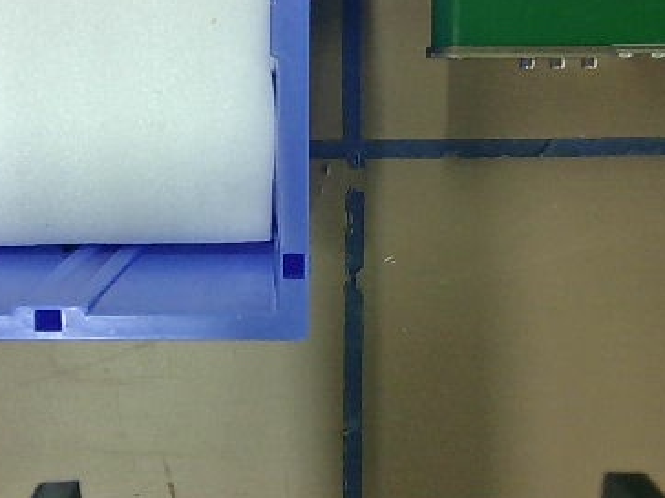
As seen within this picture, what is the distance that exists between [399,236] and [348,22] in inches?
4.64

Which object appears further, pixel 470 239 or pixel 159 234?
pixel 470 239

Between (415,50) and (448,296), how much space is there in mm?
135

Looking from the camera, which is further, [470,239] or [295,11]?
[470,239]

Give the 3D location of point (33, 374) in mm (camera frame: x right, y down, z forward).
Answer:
(-167, 71, 467)

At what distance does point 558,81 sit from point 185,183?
0.204 metres

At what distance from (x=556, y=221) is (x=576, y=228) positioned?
1.2 cm

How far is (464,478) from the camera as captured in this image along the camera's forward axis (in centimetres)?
49.0

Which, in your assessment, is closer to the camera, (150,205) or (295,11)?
(295,11)

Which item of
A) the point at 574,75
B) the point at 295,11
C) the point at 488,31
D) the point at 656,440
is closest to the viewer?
the point at 295,11

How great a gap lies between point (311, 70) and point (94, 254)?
14.8cm

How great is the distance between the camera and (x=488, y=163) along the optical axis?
18.05 inches

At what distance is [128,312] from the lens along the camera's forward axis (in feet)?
1.074

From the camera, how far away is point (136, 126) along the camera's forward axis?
414 mm

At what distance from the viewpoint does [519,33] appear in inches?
14.86

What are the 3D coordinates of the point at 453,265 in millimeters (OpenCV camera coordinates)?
(66, 9, 468)

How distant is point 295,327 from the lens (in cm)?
33.2

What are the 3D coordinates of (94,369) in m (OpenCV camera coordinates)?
(-0.133, 0.067, 0.468)

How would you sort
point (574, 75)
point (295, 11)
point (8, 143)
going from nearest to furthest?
point (295, 11), point (8, 143), point (574, 75)

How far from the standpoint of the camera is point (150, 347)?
46.7 cm

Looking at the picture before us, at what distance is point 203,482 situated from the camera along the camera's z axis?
19.02 inches

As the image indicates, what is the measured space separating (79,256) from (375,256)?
0.516 ft

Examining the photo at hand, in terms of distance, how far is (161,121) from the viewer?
1.361ft
